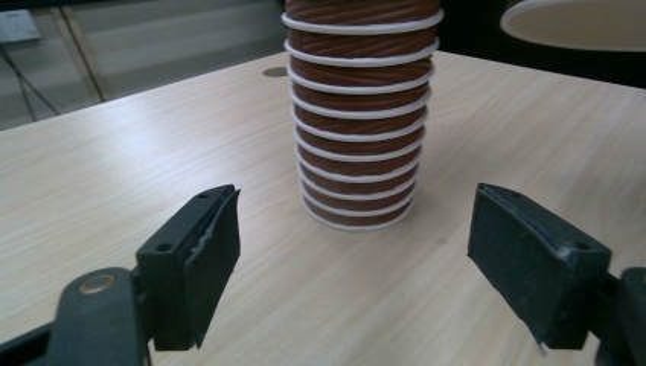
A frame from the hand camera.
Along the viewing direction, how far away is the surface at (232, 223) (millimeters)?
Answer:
approximately 93 mm
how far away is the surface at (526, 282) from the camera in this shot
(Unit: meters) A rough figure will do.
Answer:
approximately 0.08 m
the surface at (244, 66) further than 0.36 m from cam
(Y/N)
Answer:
Y
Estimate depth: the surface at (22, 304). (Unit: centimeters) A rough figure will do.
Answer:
approximately 19 cm
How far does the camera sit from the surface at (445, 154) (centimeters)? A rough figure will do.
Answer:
approximately 30 cm
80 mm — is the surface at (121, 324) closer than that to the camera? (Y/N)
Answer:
Y
